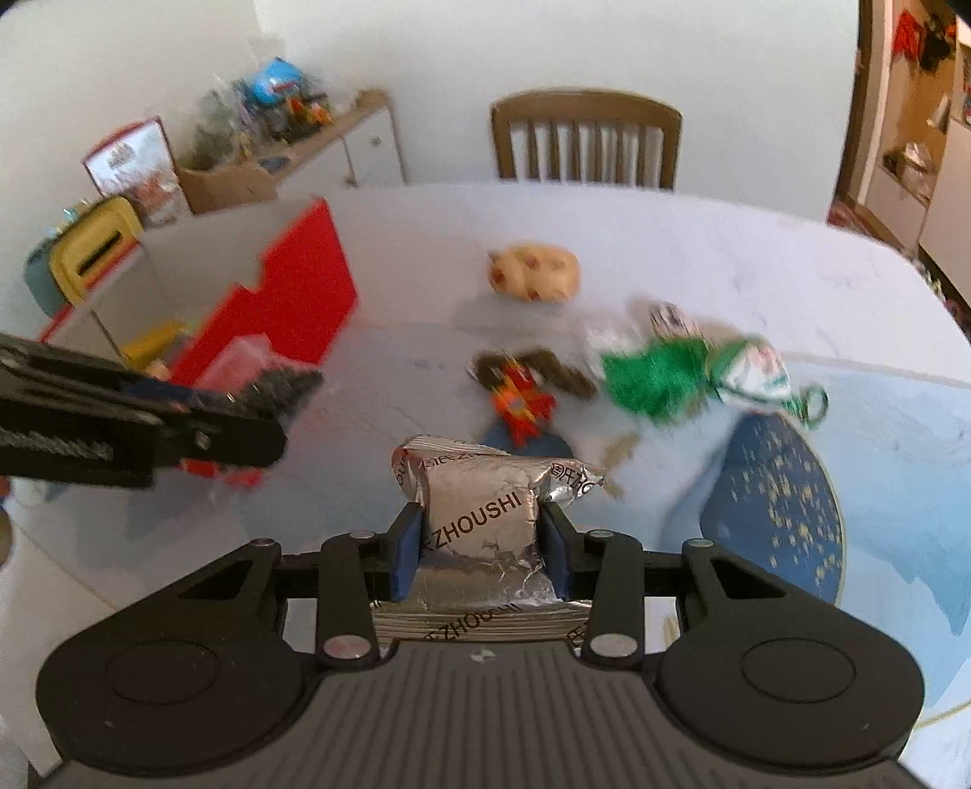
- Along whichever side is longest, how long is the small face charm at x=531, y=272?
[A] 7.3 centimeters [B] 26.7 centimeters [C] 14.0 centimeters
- A
